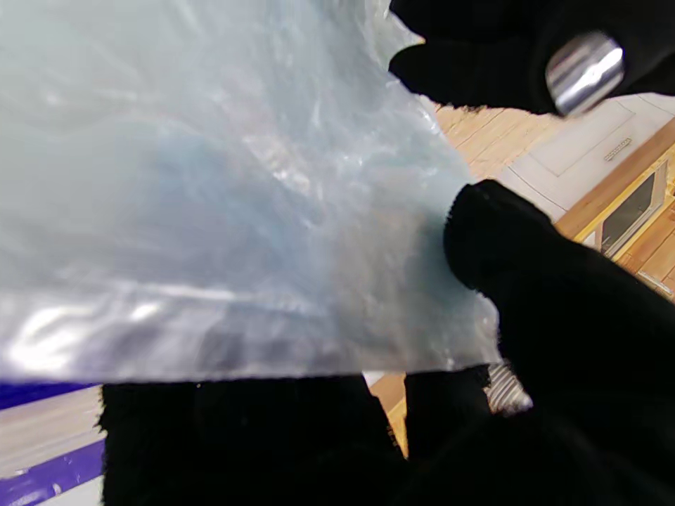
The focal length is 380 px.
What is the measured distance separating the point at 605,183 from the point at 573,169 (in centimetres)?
5.2

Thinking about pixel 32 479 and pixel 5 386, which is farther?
pixel 32 479

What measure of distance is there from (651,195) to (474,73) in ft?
2.067

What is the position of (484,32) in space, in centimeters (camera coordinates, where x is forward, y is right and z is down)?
(14.0, 5.4, -8.1)

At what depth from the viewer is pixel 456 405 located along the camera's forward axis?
10.4 centimetres

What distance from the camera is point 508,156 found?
54.4 centimetres

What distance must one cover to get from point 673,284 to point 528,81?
1.747ft

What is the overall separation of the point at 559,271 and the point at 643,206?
0.665 meters

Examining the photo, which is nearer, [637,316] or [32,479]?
[637,316]

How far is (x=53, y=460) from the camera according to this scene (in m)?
0.259

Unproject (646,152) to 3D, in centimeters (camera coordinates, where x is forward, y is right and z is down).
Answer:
(63.8, 52.0, -17.0)

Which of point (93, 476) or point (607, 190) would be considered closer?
point (93, 476)

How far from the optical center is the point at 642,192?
0.589m

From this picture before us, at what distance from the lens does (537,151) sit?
24.42 inches

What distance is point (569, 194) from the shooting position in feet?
1.913

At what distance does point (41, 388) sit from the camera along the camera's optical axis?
15.6cm

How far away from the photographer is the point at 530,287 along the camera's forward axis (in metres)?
0.066

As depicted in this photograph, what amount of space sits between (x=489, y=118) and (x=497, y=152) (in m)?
0.123

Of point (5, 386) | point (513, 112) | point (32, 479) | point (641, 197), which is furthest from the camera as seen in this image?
point (641, 197)

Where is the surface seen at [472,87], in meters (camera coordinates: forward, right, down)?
(0.134, 0.047, -0.058)

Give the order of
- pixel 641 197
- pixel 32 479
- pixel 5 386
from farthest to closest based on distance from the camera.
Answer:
1. pixel 641 197
2. pixel 32 479
3. pixel 5 386

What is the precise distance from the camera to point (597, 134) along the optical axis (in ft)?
2.153

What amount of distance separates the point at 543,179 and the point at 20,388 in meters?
0.651
